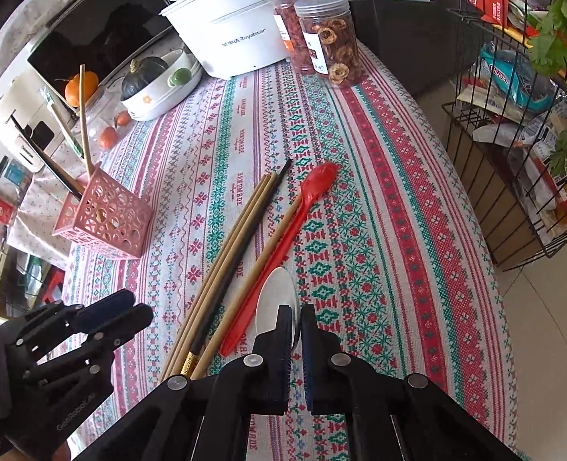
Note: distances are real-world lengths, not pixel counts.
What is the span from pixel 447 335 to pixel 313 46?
30.3cm

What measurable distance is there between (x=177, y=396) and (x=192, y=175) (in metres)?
0.26

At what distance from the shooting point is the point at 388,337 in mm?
141

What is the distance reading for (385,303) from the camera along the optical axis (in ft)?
0.50

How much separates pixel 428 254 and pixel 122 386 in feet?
1.09

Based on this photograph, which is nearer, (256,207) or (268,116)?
(256,207)

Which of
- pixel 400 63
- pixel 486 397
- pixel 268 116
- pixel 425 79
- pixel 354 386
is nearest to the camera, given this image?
pixel 354 386

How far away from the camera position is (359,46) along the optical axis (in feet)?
0.99

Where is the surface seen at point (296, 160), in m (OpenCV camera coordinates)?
(0.012, -0.069, 0.237)

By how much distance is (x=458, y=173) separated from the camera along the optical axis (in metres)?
0.38

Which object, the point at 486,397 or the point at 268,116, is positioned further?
the point at 268,116

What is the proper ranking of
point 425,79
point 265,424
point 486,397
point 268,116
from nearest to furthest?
point 486,397 → point 265,424 → point 268,116 → point 425,79

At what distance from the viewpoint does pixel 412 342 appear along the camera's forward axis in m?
0.13

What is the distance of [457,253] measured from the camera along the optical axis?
5.66 inches

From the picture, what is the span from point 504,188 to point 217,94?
467 mm

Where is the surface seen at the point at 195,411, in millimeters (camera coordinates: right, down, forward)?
(-31, 60, 63)

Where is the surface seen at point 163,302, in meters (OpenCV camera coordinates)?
(-0.121, 0.069, 0.218)

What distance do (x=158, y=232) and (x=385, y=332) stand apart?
0.830 feet

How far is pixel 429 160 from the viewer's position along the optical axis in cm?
18.4

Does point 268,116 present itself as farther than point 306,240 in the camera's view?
Yes

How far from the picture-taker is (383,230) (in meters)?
0.18

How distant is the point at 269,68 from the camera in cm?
33.7

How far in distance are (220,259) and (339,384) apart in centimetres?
16.1
